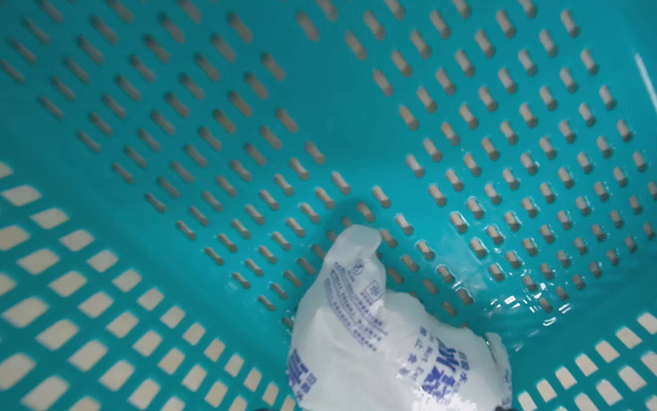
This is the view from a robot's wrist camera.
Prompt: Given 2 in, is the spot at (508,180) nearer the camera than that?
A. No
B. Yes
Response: A

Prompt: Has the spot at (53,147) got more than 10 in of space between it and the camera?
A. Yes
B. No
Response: B

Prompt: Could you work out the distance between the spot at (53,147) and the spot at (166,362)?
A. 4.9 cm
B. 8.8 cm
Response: B

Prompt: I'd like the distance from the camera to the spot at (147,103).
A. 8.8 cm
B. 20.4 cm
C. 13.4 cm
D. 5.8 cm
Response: C

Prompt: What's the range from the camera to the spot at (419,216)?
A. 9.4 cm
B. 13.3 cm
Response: B

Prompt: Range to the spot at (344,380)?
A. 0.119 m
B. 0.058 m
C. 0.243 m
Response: A

